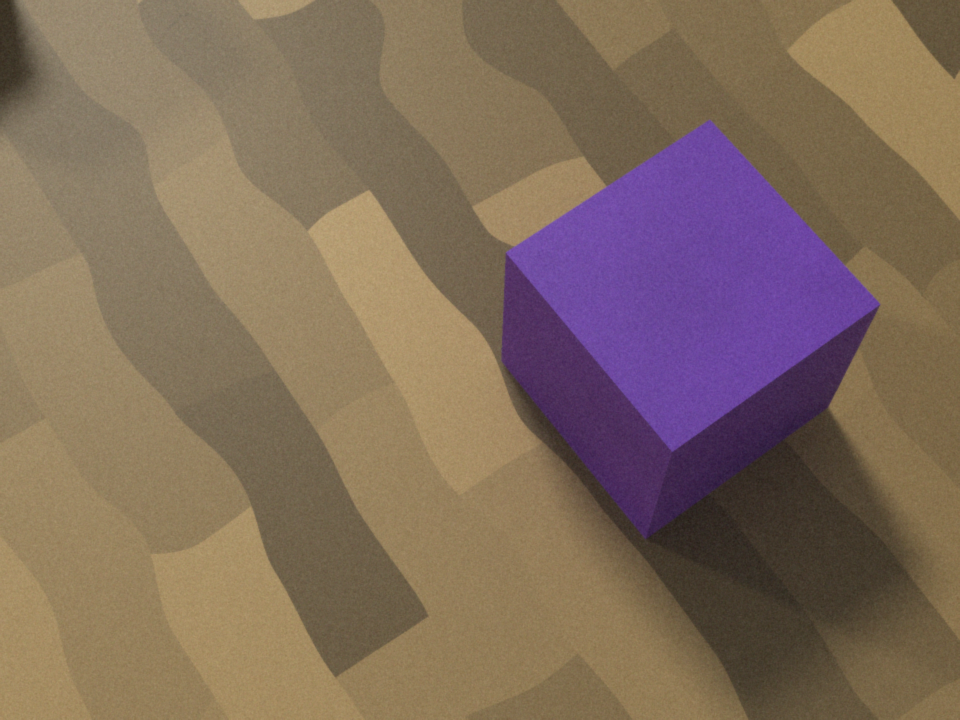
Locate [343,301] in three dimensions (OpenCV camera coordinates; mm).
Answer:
(-29, -12, 353)

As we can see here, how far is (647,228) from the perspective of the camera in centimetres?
30.6

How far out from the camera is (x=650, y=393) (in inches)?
11.51

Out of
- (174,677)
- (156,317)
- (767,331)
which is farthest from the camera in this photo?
(156,317)

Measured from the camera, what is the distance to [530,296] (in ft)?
1.00

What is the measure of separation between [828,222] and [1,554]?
7.30 inches

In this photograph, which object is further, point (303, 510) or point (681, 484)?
point (303, 510)

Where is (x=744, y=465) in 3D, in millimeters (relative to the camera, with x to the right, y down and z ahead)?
(53, 21, 336)

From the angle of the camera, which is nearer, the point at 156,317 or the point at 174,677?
the point at 174,677

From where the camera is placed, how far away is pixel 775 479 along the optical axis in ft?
1.11

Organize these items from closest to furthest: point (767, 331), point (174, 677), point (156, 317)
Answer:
1. point (767, 331)
2. point (174, 677)
3. point (156, 317)

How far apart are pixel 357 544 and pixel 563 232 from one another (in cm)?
7.6

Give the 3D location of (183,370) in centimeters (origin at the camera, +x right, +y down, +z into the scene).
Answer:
(-6.1, 0.2, 34.6)

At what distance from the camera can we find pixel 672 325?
298 mm

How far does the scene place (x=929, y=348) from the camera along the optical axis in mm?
349

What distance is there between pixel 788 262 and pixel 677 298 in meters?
0.02

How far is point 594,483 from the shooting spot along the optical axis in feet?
1.10

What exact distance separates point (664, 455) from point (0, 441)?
13.8 cm

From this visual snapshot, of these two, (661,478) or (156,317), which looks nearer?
(661,478)

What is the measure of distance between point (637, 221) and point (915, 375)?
0.258 ft

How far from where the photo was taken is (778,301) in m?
0.30

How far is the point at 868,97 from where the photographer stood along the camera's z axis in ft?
1.23
